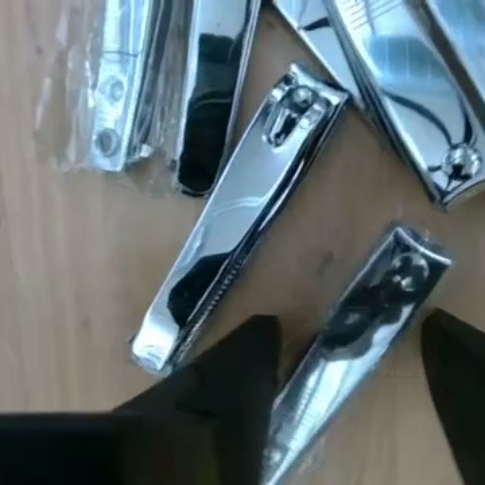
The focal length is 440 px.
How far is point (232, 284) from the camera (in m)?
0.10
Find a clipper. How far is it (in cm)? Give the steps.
Position in the image: (294, 123)
Edges: (145, 370), (319, 81)
Apparent span = sqrt((319 - 145)^2 + (370 - 81)^2) = 337 px
Actual span: about 7.4 cm
Depth = focal length * actual span / apparent span = 440 * 7.4 / 337 = 9.7 cm
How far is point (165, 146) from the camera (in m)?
0.10
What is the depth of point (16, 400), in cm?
10.6
